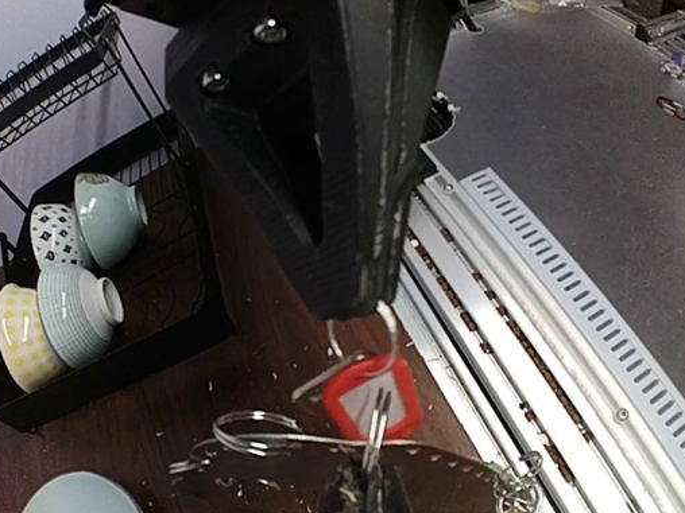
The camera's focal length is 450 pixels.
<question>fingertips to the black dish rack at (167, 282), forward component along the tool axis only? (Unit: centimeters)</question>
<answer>Roughly 34.4 cm.</answer>
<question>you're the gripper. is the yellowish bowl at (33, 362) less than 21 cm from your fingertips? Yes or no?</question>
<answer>No.</answer>
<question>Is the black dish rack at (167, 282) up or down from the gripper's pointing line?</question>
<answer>Down.</answer>
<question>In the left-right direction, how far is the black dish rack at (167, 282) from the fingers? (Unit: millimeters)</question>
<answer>Left by 221 mm.</answer>
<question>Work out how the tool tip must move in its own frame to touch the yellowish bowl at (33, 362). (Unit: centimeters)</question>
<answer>Left by 32.0 cm / down by 15.9 cm / forward by 20.2 cm.</answer>
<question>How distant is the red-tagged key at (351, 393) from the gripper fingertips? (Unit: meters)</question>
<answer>Roughly 0.021 m.</answer>
